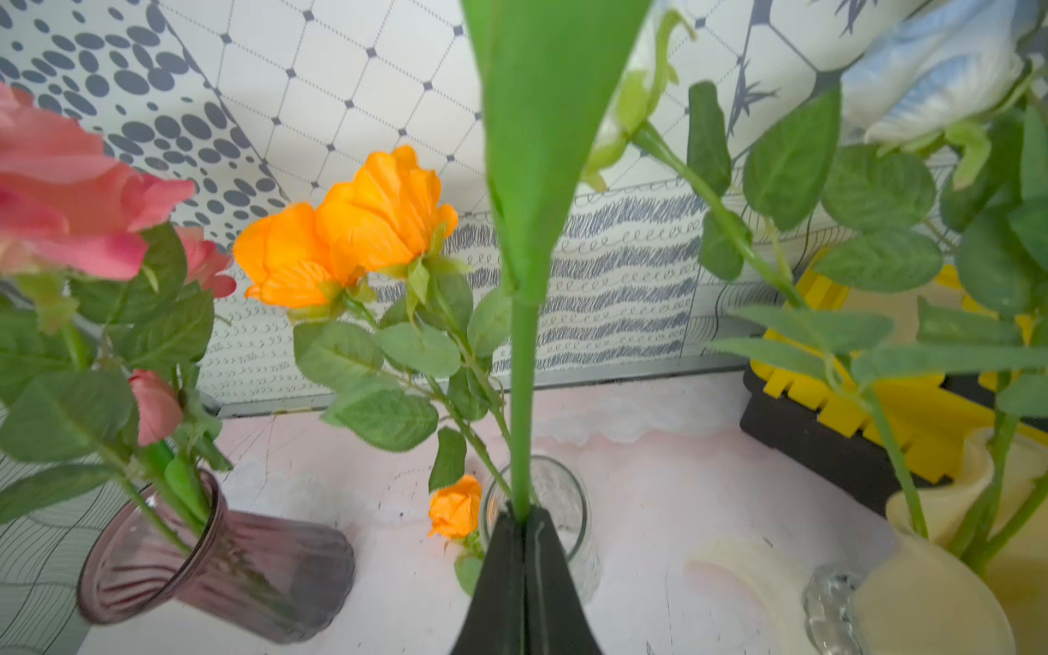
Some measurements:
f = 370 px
Input: Is the broad leaf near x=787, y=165 closer to the image's left edge than to its right edge?
Output: no
Input: Splitting the image down the middle, would the right piece hold more or less of the broad leaf than the left piece?
Output: more
